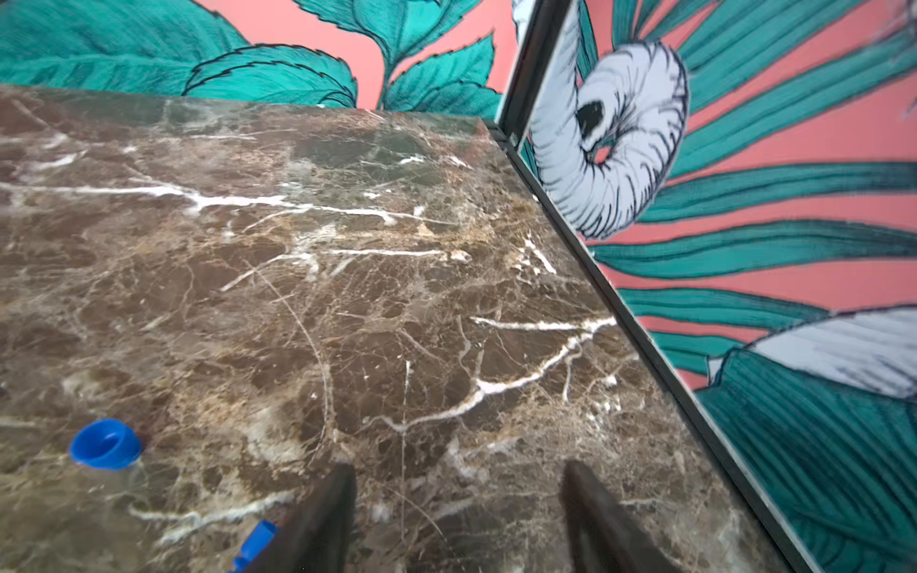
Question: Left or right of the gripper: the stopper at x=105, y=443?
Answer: left

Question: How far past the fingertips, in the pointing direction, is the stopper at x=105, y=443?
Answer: The stopper at x=105, y=443 is 2.8 cm ahead.

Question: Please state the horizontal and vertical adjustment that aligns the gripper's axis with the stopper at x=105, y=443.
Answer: It's 14.3 cm left and 2.1 cm down.

